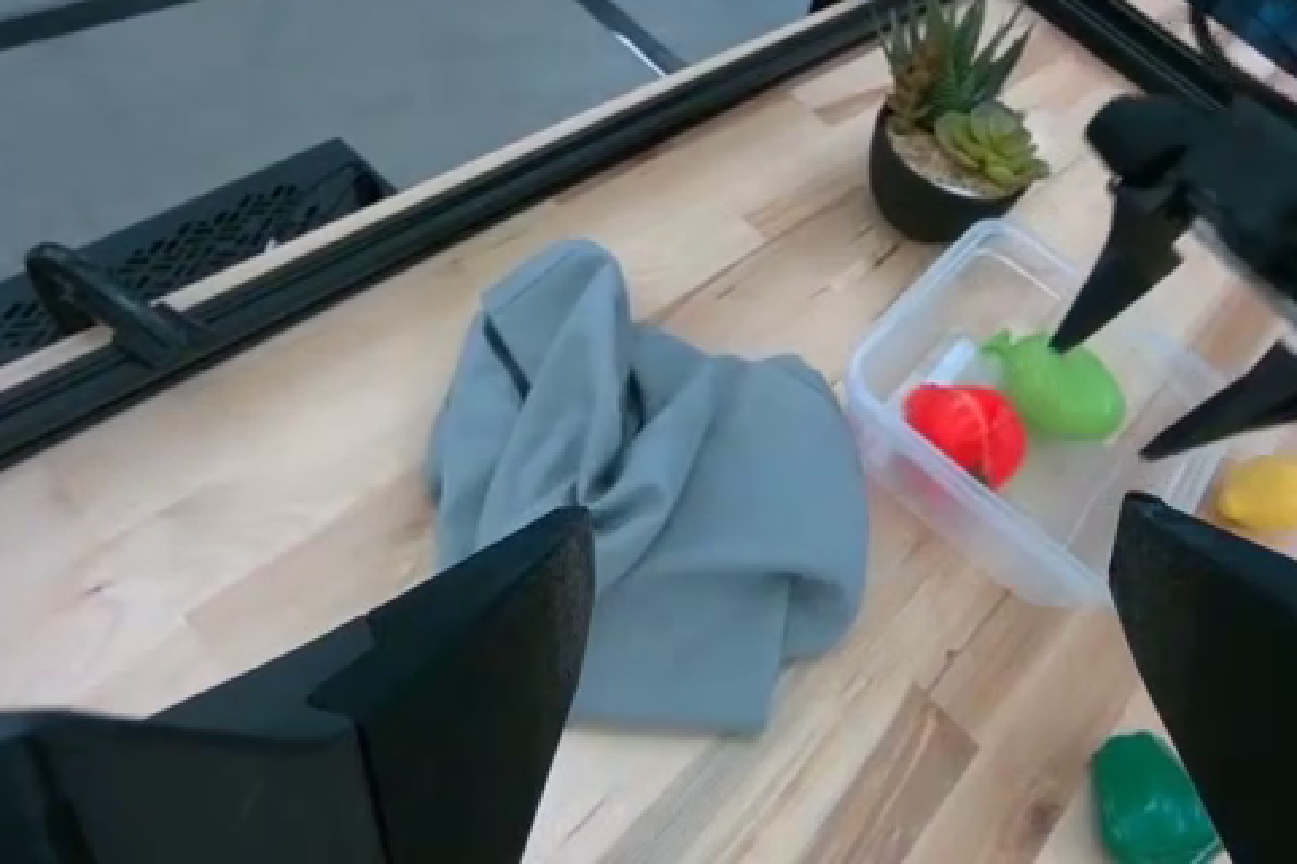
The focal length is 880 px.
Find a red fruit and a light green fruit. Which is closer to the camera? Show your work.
Red fruit: at (964, 418), depth ≈ 41.8 cm
Light green fruit: at (1061, 388), depth ≈ 46.4 cm
Depths: 41.8 < 46.4
Closer to the camera: red fruit
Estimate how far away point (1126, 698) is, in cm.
42.0
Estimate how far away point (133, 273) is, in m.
0.70
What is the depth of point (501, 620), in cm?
7.9
